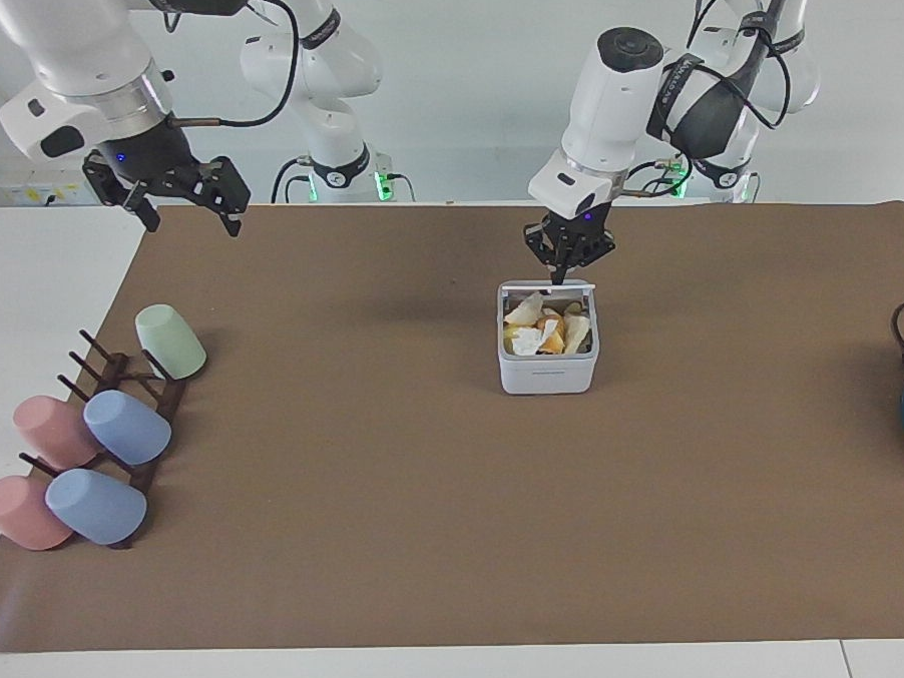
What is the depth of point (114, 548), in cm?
83.1
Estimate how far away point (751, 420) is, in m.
0.97
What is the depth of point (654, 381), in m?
1.01
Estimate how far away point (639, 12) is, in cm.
156.8
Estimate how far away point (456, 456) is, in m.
0.93
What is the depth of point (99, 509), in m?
0.78
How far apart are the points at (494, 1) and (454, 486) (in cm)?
122.4
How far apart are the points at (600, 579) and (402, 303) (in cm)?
56.7
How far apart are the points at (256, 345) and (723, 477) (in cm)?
78.6
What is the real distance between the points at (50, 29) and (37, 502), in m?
0.59
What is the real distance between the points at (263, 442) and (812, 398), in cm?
86.3
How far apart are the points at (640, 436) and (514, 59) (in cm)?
116.5
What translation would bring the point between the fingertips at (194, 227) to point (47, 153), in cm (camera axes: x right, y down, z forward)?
-1.7, -3.2, -19.3
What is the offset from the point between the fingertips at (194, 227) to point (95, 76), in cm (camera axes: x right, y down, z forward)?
3.7, -8.9, -21.1
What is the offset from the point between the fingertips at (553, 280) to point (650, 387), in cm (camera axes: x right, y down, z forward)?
16.3, 16.6, 11.3
